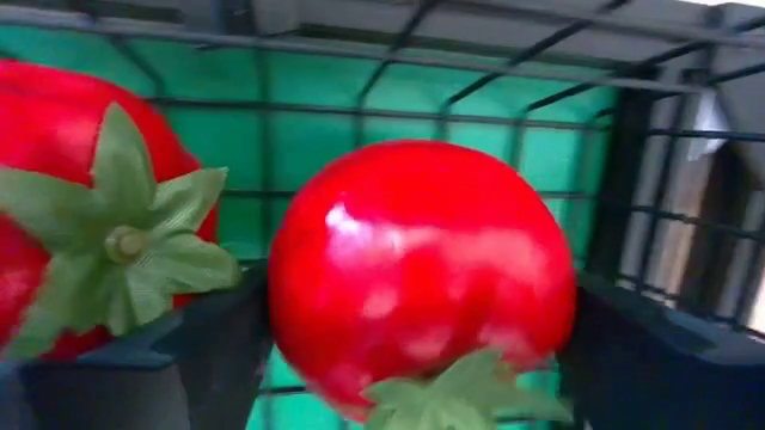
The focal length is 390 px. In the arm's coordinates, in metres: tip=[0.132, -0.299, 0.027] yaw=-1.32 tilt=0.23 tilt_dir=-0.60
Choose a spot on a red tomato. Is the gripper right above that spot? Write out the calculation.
Red tomato: pixel (421, 269)
Going straight down, the gripper lands at: (419, 282)
Error right in the picture ≈ -0.008 m
Error up in the picture ≈ 0.016 m
Picture right, in the arm's axes = (cos(yaw), sin(yaw)) = (cos(-1.32), sin(-1.32)) = (0.248, -0.969)
Picture up, in the arm's axes = (-sin(yaw), cos(yaw)) = (0.969, 0.248)
Move = error right × picture right + error up × picture up = -0.008 × (0.248, -0.969) + 0.016 × (0.969, 0.248) = (0.014, 0.012) m
New position = tip + move = (0.132, -0.299) + (0.014, 0.012) = (0.146, -0.287) m
Distance to move = √(0.014² + 0.012²) = 0.018 m
Lined up (within 0.02 m)? 0.018 < 0.02, so yes
